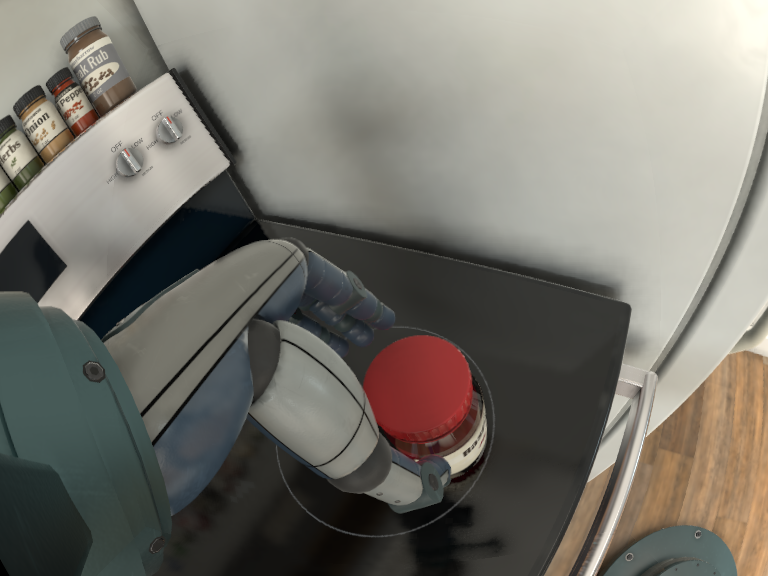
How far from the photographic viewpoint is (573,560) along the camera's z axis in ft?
2.335

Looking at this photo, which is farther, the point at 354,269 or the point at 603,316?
the point at 354,269

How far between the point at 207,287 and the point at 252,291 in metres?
0.012

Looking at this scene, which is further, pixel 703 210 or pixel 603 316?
pixel 603 316

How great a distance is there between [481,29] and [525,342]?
9.79 inches

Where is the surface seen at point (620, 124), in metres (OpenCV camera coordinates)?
(0.166, -0.114, 0.190)

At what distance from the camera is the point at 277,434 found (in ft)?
0.263

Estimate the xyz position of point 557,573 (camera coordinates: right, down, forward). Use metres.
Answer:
(0.506, 0.833, 0.702)

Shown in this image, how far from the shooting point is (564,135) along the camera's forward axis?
224 mm

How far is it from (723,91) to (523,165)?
0.575 feet

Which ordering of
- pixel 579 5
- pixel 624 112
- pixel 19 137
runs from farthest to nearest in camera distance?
1. pixel 19 137
2. pixel 624 112
3. pixel 579 5

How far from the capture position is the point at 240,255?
0.099m

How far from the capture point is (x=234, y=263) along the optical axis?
0.303 ft

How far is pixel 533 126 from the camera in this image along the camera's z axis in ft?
0.767

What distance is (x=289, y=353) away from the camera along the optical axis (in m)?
0.080

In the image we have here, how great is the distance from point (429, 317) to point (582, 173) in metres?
0.188

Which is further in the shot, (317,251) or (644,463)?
(644,463)

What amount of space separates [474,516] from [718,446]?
124.8 centimetres

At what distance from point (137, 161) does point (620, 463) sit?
62.3 centimetres

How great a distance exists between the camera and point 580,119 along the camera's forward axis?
0.207 m

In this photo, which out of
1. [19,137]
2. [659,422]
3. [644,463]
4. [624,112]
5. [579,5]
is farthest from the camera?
[644,463]

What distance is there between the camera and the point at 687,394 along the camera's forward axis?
0.332 m

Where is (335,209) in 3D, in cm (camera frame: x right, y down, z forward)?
(-6.6, -10.6, 46.6)
